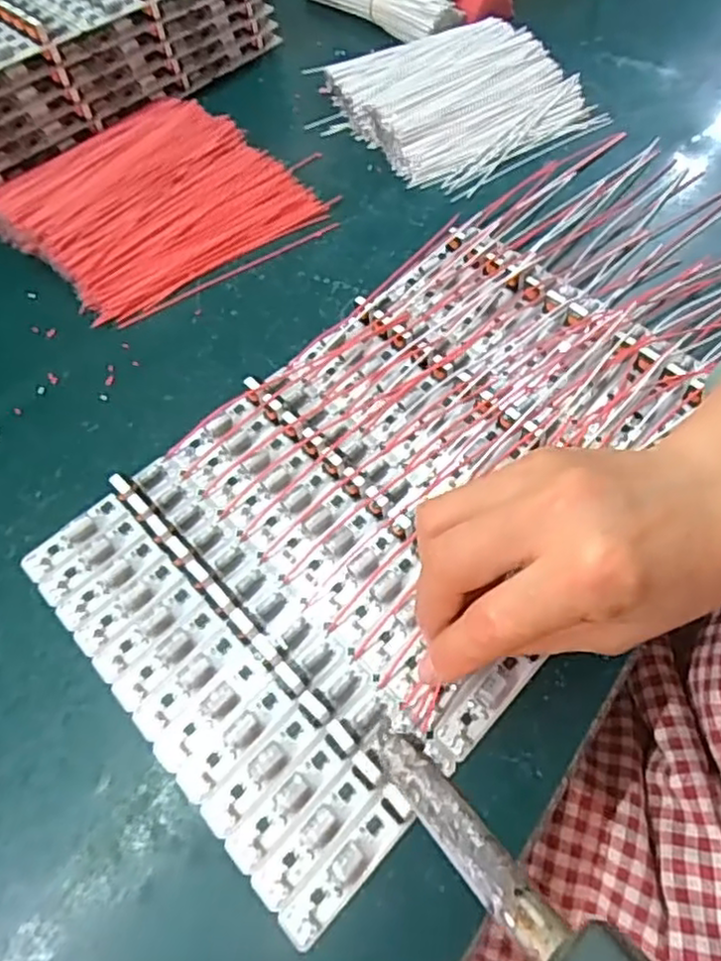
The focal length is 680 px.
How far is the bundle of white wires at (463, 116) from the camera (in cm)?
48.0
